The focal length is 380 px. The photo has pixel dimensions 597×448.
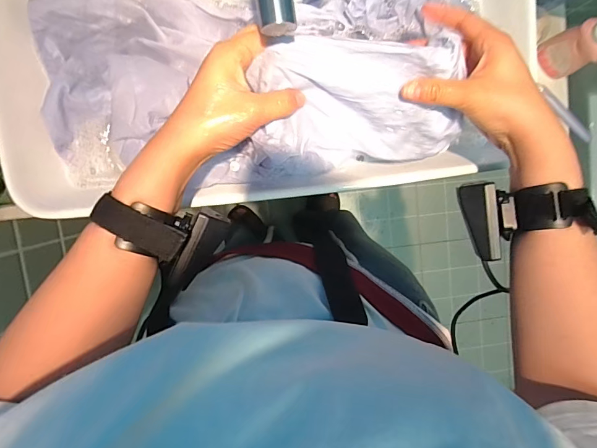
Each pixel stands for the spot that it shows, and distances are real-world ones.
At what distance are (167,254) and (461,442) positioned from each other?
22.1cm

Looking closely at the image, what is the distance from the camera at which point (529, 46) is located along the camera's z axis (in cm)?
37.9

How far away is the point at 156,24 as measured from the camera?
1.375 feet

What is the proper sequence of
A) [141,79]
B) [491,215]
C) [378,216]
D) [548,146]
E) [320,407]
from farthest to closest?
[378,216] > [141,79] > [491,215] > [548,146] > [320,407]

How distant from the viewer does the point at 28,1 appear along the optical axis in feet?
1.28

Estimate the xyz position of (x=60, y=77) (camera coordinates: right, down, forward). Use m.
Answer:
(-0.245, -0.152, 0.417)

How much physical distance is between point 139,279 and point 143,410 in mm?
136

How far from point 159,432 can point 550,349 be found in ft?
0.89

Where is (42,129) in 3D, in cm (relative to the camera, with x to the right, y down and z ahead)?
(-26.1, -9.8, 41.6)

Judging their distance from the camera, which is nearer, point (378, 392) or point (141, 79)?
point (378, 392)

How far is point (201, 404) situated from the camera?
0.620ft

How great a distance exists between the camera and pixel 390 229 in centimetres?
130.3

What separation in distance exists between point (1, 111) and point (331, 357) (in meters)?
0.39

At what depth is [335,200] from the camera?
1243 millimetres

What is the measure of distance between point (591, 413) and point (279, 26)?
0.33 metres

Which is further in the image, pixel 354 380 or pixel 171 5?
pixel 171 5

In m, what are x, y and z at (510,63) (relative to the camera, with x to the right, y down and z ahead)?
(0.170, -0.129, 0.294)

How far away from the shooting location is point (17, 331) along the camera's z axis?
27.0 cm

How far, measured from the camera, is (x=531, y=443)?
180 mm

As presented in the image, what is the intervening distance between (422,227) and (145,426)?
122.7 centimetres

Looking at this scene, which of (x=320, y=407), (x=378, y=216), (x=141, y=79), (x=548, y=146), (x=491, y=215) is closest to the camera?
(x=320, y=407)

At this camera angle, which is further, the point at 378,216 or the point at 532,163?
the point at 378,216

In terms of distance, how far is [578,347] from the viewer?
0.26 metres
